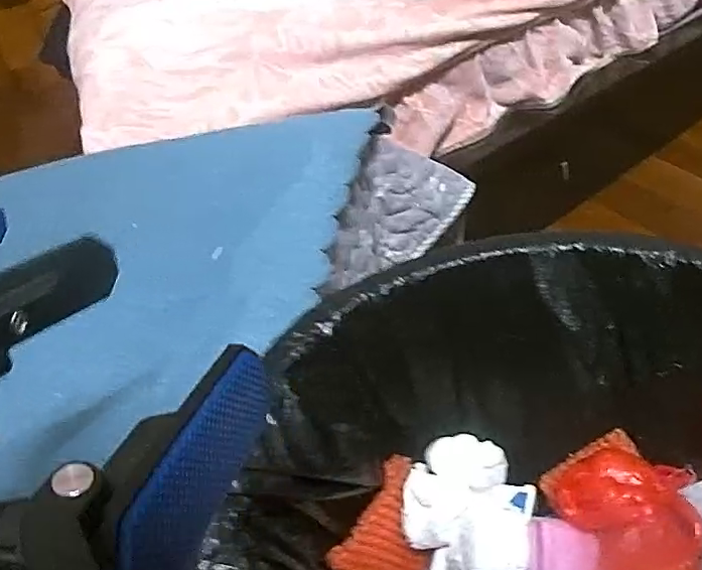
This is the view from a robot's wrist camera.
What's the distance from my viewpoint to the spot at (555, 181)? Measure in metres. about 1.055 m
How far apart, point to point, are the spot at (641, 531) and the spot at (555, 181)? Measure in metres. about 0.855 m
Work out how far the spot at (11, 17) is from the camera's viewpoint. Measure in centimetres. about 282.5 cm
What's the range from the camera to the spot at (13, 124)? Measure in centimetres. about 265.1 cm
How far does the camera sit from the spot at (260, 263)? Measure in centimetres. about 44.9 cm
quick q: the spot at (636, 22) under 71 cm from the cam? nope
